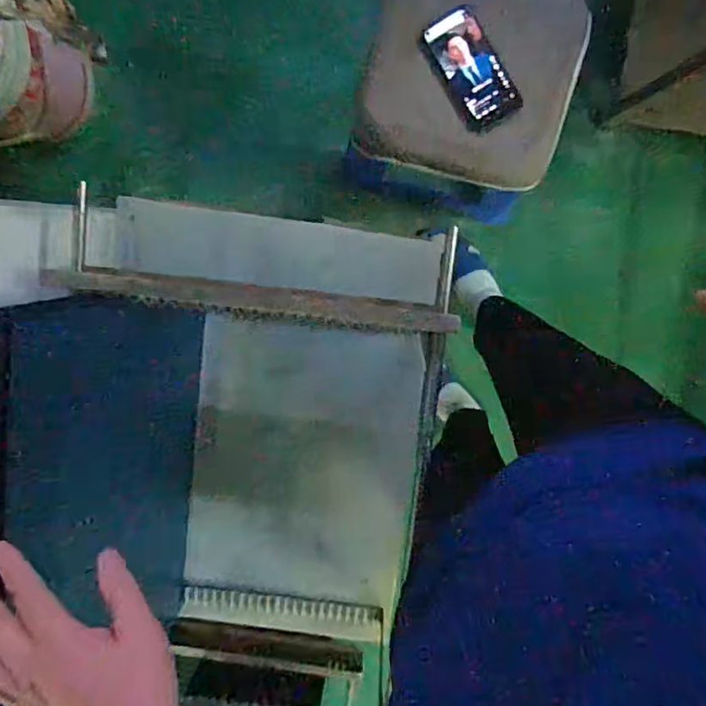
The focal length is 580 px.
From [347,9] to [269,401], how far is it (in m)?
0.580

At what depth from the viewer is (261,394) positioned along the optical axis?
2.868ft

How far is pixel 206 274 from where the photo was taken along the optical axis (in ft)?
2.985

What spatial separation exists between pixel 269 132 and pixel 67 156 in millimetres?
287

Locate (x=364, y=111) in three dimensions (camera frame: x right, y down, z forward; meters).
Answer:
(0.018, -0.376, 0.884)

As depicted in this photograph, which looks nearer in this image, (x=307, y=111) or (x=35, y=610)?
(x=35, y=610)

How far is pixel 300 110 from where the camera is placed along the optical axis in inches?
35.18

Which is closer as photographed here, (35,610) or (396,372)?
(35,610)

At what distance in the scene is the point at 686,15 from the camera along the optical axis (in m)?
1.007

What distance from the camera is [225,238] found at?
910 millimetres

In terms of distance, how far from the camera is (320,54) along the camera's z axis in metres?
0.848

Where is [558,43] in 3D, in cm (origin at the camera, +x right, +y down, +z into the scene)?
(29.8, -44.9, 79.5)

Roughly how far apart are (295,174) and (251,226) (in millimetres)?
116

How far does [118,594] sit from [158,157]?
62.9 cm

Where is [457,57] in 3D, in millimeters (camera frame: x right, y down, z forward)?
(149, -424, 797)

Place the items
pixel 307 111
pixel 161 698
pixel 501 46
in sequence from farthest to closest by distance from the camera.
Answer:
pixel 307 111, pixel 501 46, pixel 161 698

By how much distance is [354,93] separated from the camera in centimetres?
87.4

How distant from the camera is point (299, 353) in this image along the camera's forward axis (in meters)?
0.854

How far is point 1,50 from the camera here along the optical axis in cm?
68.5

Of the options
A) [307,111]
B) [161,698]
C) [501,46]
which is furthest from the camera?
[307,111]

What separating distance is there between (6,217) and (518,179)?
667 mm

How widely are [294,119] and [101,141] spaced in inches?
10.97
